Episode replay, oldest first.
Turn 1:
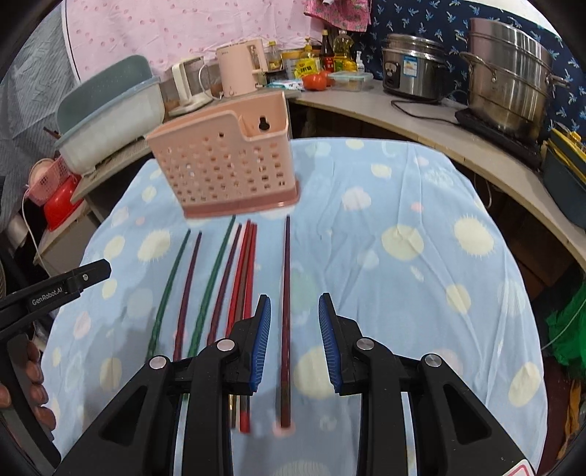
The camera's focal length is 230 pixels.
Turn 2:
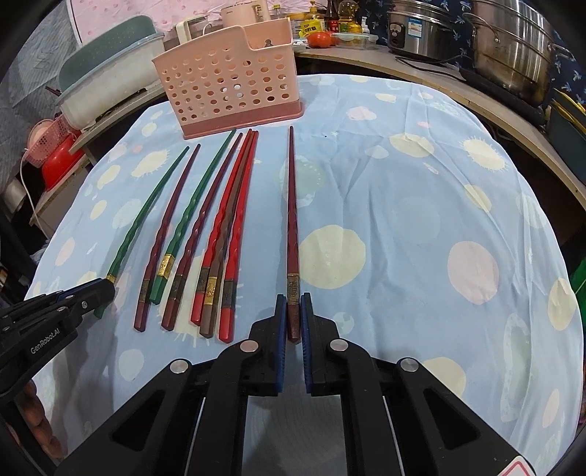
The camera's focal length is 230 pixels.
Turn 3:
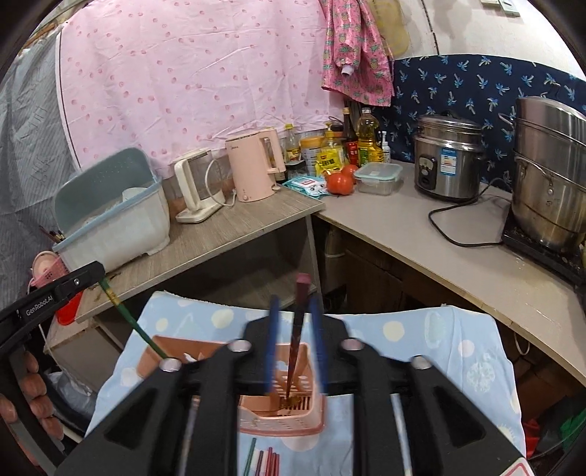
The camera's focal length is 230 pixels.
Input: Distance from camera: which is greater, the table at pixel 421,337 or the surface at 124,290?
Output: The surface at 124,290.
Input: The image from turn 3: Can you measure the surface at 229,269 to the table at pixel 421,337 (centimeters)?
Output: Approx. 88.5 cm.
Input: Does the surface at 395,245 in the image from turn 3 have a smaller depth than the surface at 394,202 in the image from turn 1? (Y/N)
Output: N.
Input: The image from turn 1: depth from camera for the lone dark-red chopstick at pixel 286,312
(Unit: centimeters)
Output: Approx. 20.8 cm.
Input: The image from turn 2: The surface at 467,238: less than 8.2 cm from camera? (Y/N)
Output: N.
